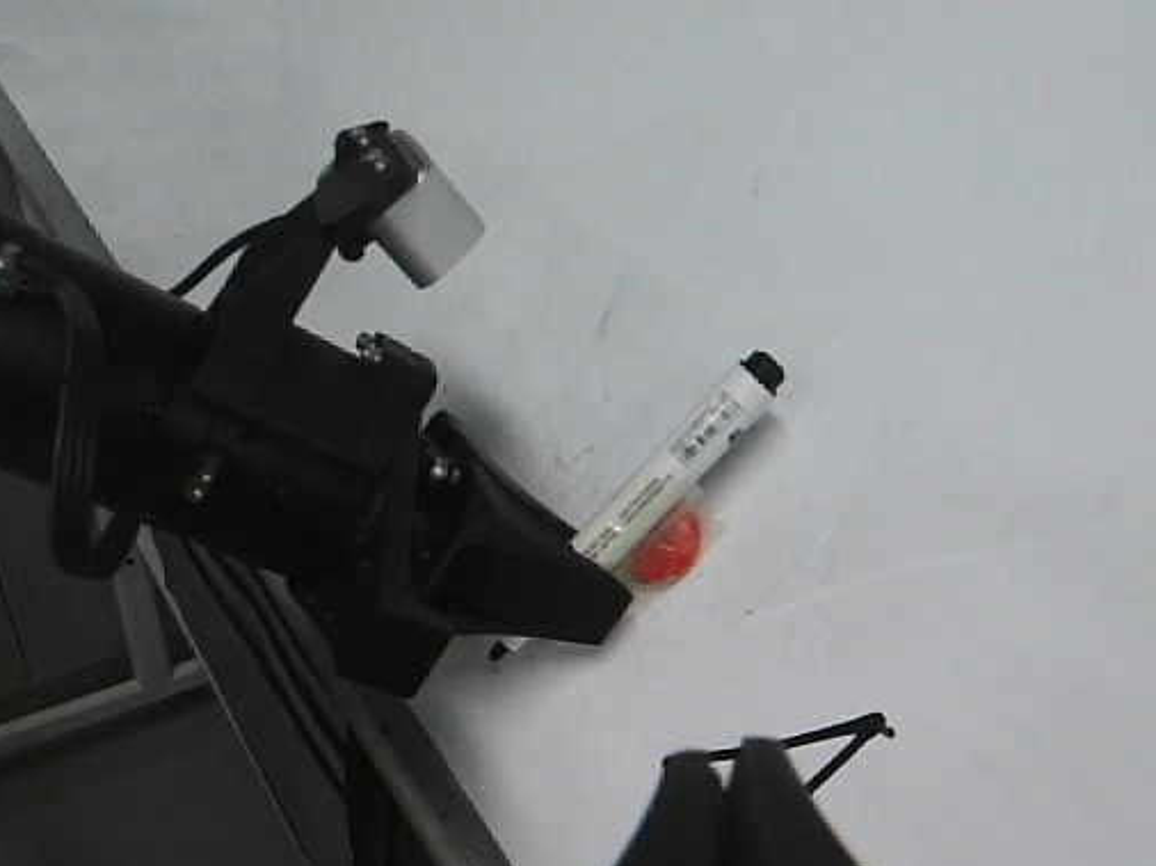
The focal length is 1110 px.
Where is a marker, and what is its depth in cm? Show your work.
Position in the image: (679, 469)
Edge pixels: (590, 558), (774, 361)
Apparent size = √((774 - 590)² + (558 - 361)²) = 270 px
Actual size ≈ 8.1 cm
Depth = focal length × actual size / apparent size = 1110 × 8.1 / 270 = 33.3 cm
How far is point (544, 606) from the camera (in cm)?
31.6
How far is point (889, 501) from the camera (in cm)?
31.6
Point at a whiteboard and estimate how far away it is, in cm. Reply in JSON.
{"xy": [1088, 343], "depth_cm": 30.5}
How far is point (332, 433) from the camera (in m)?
0.27
